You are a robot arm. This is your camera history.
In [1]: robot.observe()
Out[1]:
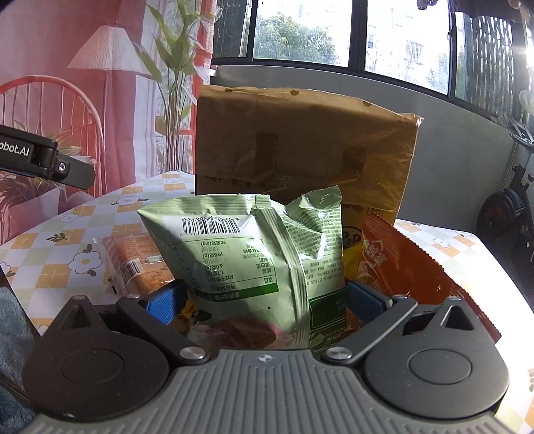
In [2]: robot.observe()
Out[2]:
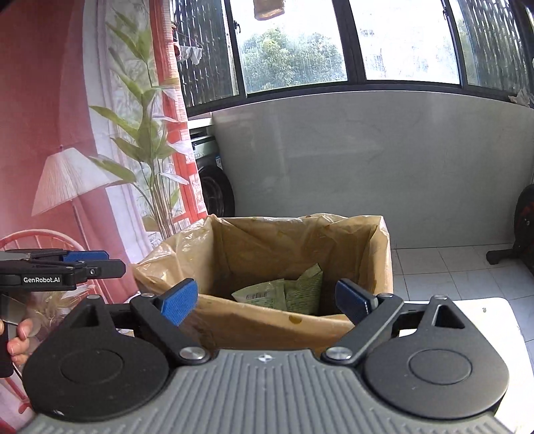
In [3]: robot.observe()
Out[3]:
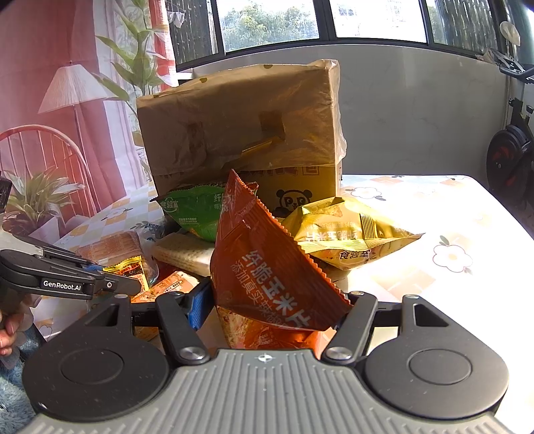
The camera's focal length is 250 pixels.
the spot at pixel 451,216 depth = 0.314 m.
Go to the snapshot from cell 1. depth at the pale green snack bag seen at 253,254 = 0.122 m.
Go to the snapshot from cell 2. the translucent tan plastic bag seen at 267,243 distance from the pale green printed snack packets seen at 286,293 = 0.088 m.
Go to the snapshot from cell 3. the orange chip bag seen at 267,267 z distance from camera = 0.103 m.
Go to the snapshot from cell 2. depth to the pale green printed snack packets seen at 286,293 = 0.382 m.
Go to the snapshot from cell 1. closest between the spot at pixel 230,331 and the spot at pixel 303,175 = The spot at pixel 230,331.
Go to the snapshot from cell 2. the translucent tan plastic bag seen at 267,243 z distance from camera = 0.404 m.
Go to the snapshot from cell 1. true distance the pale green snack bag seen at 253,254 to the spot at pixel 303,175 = 0.205 m.
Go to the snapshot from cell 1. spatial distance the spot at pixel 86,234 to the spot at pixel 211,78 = 1.412 m.
